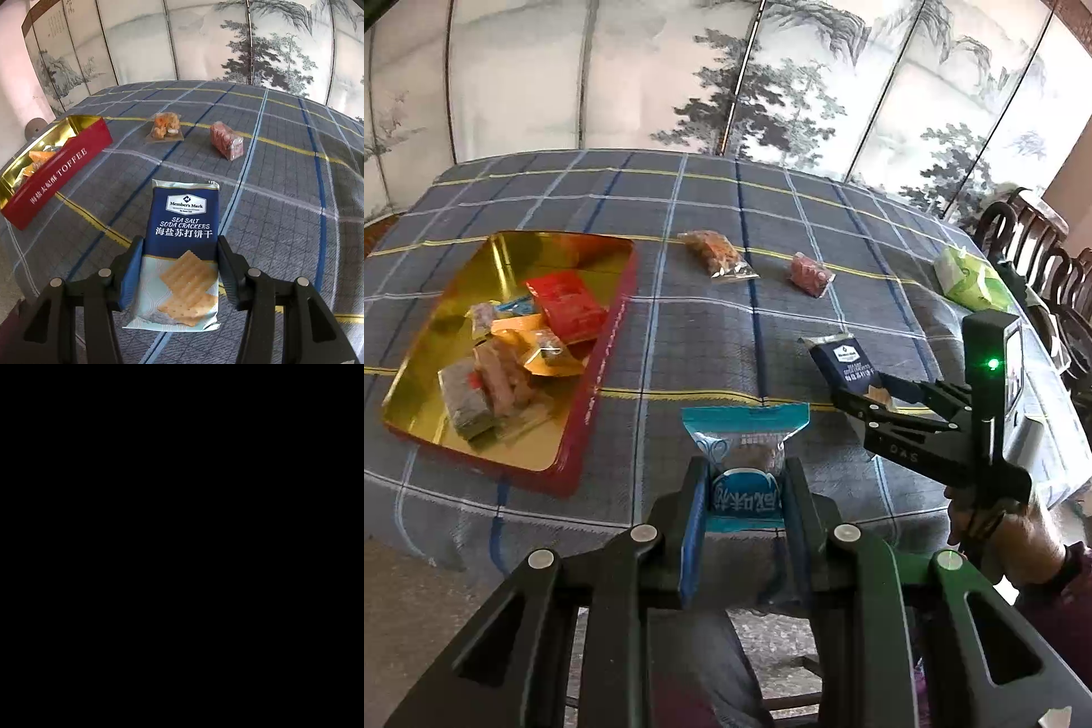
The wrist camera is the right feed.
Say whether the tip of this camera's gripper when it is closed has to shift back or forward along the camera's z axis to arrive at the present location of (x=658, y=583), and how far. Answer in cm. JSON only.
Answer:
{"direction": "back", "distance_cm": 6.3}

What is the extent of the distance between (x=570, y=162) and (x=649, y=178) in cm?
18.5

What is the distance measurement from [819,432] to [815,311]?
15.3 cm

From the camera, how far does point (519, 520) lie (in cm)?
19.7

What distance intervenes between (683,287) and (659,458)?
0.190 meters

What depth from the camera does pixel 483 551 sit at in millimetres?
175

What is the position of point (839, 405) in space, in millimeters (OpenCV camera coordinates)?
(92, 35, 272)

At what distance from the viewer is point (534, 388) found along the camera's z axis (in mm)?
249

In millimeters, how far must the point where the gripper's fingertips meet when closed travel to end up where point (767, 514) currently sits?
21

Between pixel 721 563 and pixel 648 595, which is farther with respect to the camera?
pixel 721 563

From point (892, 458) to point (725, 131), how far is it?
3.648ft

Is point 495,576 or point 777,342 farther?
point 777,342

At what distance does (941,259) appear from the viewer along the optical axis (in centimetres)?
49.9

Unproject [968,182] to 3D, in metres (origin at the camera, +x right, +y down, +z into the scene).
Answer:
(1.007, -0.796, 1.050)

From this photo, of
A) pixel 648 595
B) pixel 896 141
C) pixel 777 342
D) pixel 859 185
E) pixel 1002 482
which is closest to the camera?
pixel 648 595

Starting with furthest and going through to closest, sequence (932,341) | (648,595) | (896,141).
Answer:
(896,141)
(932,341)
(648,595)

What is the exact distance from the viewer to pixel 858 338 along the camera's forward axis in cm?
36.9

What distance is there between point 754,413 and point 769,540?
14.1cm

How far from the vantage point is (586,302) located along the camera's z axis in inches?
11.90

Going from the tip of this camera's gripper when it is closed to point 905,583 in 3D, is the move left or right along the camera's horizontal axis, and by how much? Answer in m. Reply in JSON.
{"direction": "right", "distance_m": 0.035}

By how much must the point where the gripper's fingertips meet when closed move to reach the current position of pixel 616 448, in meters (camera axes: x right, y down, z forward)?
(-0.092, 0.023, 0.119)

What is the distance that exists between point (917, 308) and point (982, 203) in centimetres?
128.3

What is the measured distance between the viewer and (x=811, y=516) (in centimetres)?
8.9

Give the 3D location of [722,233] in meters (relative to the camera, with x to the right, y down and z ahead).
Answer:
(-0.008, -0.175, 0.440)

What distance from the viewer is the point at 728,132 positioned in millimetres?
944

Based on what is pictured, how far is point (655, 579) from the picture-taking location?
0.221ft

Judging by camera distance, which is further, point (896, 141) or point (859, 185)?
point (859, 185)
